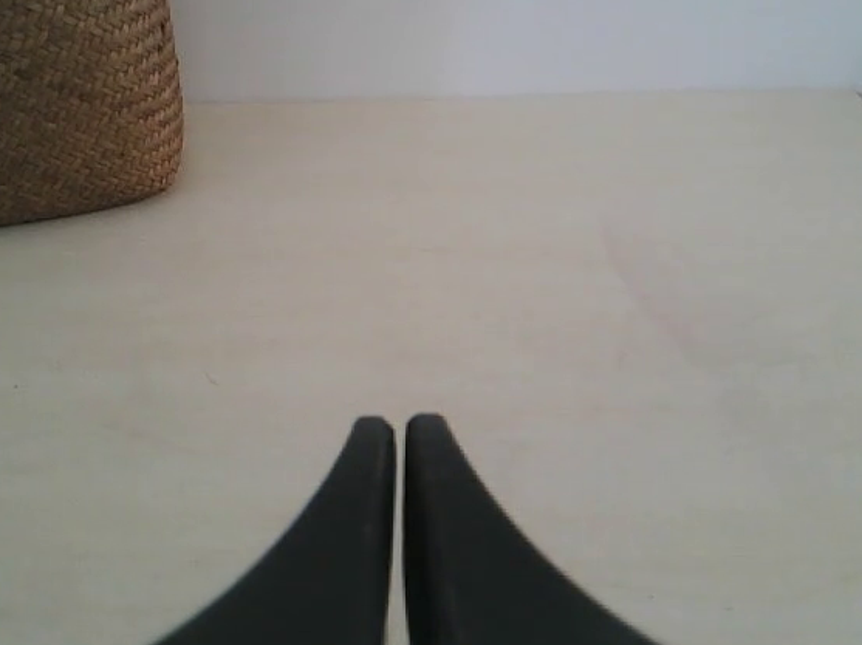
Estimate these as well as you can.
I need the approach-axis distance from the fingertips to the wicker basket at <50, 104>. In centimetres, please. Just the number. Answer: 37.1
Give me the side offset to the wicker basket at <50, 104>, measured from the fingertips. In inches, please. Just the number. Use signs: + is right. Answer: -8.3
